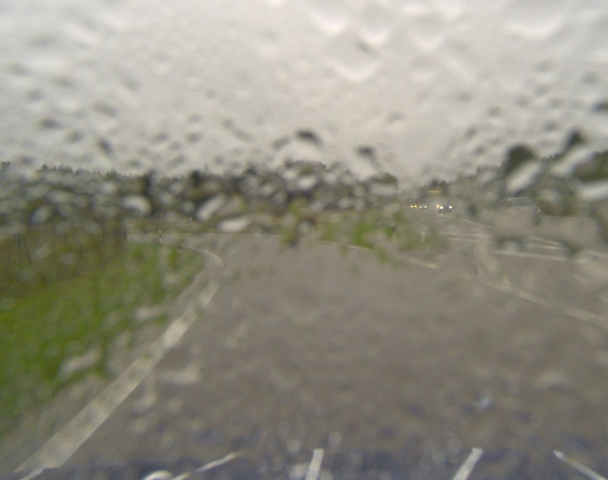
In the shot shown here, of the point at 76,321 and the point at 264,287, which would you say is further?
the point at 264,287

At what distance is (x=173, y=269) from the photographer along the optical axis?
46.4 feet

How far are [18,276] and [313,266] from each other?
7206mm

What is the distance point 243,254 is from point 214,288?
846 cm

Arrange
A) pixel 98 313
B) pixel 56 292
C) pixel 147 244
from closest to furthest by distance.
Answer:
pixel 98 313, pixel 56 292, pixel 147 244

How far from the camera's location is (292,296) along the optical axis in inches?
360

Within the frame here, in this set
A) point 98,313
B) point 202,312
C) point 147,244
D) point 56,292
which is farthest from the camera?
point 147,244

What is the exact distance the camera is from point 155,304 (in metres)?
8.82

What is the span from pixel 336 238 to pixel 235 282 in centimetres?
1135

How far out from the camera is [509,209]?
29.2 m

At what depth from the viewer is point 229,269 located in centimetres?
1416

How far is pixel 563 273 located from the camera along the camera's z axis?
9701mm

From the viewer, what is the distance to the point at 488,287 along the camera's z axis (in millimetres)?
8759

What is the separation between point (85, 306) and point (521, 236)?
17.0 m

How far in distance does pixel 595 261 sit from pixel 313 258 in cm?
838

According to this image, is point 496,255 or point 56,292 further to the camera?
point 496,255

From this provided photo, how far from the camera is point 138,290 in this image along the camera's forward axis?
417 inches

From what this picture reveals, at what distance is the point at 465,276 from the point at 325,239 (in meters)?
13.3

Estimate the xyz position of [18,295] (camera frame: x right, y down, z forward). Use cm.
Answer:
(-601, 115, 1021)

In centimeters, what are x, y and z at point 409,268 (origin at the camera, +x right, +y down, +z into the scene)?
(267, 71, 1176)

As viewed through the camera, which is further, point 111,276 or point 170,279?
point 111,276

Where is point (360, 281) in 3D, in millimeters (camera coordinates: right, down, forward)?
(1257, 885, 10346)

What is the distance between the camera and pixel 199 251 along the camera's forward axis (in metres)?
22.4
